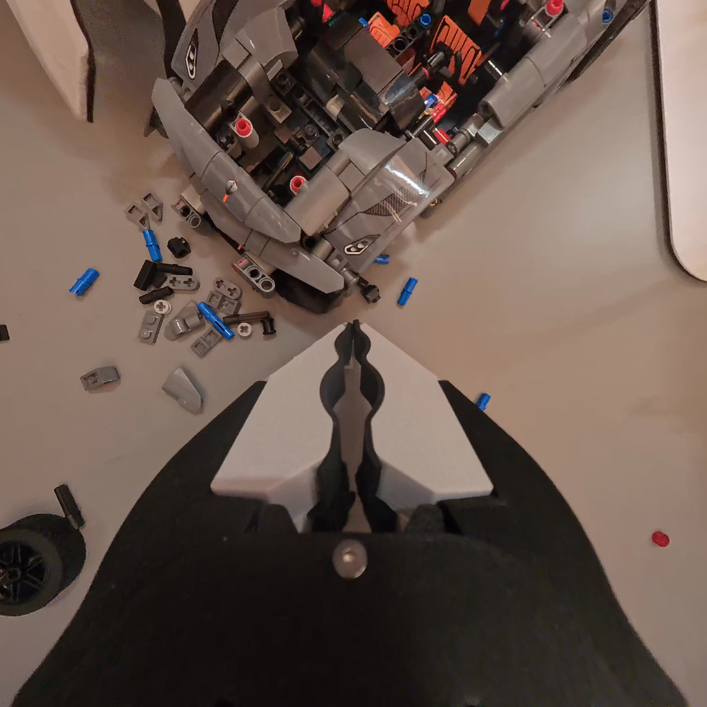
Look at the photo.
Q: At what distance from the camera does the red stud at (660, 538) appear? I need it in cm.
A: 17.6 centimetres
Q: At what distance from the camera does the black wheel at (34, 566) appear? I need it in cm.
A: 14.4 centimetres
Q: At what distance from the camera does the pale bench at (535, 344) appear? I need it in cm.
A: 17.5 centimetres
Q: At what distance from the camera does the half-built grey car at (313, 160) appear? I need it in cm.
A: 12.6 centimetres
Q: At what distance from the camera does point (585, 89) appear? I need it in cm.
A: 17.6 centimetres
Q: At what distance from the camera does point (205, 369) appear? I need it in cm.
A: 16.2 centimetres
